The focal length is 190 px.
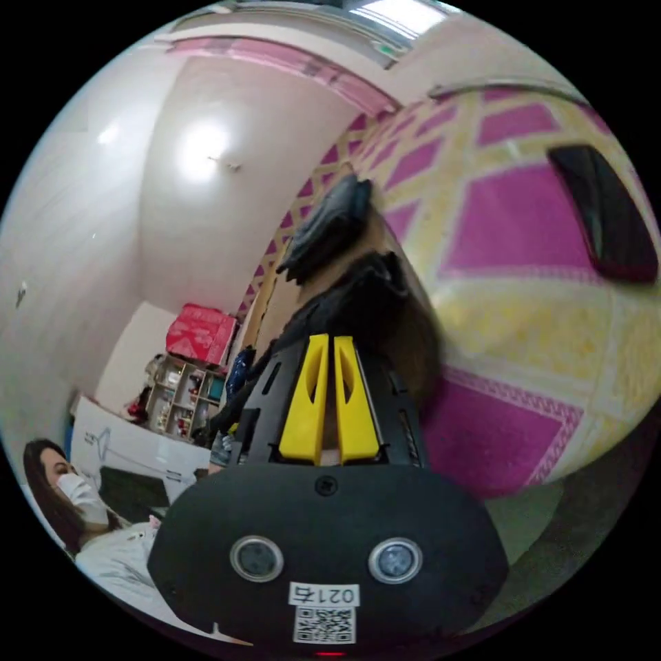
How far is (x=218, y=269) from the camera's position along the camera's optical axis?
2.38 metres

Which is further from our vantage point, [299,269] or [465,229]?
[299,269]

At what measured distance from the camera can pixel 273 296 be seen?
1.20 m

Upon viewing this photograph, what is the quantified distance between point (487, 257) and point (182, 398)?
3550 mm

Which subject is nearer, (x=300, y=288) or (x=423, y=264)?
(x=423, y=264)

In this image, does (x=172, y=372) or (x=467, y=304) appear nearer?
(x=467, y=304)

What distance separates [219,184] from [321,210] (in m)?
1.94

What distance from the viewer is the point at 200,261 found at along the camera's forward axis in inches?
88.46

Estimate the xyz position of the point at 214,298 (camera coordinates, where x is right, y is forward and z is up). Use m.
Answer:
(-1.922, 2.796, 0.621)

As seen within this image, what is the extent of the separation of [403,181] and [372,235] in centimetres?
17.8

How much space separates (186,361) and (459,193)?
11.660 ft

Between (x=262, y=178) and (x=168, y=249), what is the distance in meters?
1.77

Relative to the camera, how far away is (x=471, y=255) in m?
0.17

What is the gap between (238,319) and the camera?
3150mm

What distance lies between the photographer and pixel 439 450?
142 mm

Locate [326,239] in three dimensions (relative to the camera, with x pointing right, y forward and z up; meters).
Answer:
(-0.016, 0.426, 0.229)

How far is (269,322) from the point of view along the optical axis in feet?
3.18

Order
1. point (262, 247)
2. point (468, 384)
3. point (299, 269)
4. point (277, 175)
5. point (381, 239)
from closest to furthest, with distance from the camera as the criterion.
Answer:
point (468, 384), point (381, 239), point (299, 269), point (277, 175), point (262, 247)

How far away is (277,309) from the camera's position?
3.015ft

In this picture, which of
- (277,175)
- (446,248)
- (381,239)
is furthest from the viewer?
(277,175)

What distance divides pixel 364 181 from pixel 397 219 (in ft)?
1.04

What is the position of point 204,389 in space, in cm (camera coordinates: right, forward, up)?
(-206.5, 268.7, -84.7)

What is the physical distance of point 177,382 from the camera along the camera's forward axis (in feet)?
7.98
